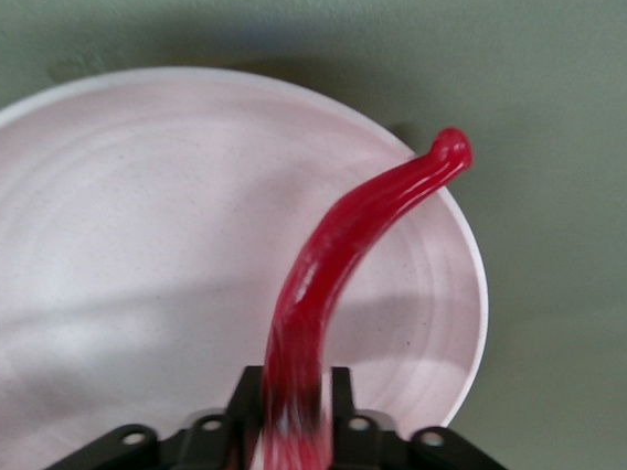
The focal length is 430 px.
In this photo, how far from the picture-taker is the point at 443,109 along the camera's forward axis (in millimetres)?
147

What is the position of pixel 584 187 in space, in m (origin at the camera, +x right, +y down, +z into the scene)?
(0.108, -0.019, 0.167)

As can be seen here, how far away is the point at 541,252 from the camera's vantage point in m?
0.178

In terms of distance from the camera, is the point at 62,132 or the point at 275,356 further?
the point at 275,356

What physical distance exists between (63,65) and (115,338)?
98 millimetres

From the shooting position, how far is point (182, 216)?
0.486 feet

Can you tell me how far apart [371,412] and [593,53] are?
144mm

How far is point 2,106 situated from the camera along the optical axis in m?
0.132

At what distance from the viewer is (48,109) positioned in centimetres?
11.6

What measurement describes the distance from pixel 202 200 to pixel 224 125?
0.028m

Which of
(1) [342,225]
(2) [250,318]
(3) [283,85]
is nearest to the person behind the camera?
(3) [283,85]

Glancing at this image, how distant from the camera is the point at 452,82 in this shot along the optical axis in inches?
5.64

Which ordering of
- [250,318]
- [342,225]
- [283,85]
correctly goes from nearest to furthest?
[283,85] → [342,225] → [250,318]

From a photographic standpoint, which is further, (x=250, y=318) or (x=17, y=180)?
(x=250, y=318)

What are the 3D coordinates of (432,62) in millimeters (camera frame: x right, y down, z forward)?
(39, -57, 139)

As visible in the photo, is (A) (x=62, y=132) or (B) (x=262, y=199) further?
(B) (x=262, y=199)

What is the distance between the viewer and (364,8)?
13.0 cm

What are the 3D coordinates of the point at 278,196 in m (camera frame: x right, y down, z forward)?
(-0.012, -0.013, 0.147)

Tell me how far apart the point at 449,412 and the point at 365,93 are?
13.0cm

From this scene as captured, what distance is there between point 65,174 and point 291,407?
0.104m

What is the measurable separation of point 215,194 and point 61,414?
0.113 meters

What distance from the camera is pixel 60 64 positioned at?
128mm

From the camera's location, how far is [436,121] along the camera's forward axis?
5.86 inches
